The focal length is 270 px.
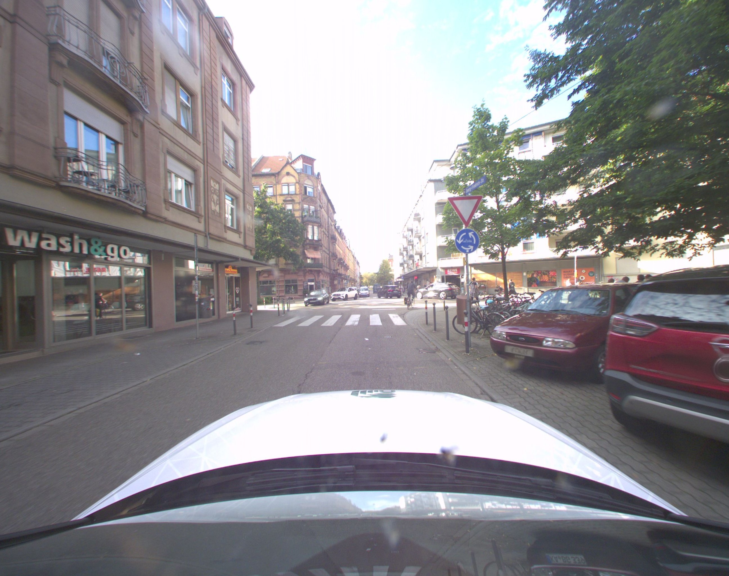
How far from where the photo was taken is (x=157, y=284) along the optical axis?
10059 mm

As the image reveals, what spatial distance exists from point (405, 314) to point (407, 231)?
157 feet

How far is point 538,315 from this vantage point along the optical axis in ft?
15.7

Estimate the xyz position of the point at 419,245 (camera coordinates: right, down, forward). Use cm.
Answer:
(802, -657, 4421)

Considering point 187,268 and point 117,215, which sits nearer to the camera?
point 117,215

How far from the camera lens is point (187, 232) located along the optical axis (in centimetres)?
1204

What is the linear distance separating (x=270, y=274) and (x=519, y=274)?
32.7 metres

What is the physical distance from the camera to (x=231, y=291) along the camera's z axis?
17243mm

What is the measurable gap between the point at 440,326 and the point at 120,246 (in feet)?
35.3

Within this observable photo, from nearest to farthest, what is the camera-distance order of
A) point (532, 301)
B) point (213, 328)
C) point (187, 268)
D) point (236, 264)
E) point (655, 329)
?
point (655, 329) → point (532, 301) → point (213, 328) → point (187, 268) → point (236, 264)

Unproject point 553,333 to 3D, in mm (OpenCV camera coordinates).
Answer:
(2719, 694, 4036)

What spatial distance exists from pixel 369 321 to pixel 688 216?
9.78 m

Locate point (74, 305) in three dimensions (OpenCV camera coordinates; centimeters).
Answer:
(-806, 51, 747)

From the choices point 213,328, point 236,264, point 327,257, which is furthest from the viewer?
point 327,257

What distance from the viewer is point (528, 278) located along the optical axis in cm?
2959

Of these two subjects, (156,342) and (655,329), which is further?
(156,342)

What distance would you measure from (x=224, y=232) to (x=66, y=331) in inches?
351

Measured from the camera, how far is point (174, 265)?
35.5 ft

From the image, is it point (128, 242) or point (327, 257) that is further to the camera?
point (327, 257)

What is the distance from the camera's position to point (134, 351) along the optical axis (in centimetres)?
695

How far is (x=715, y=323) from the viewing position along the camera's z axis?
1.92 m

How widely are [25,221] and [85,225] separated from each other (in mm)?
896

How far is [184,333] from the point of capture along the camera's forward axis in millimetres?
9556
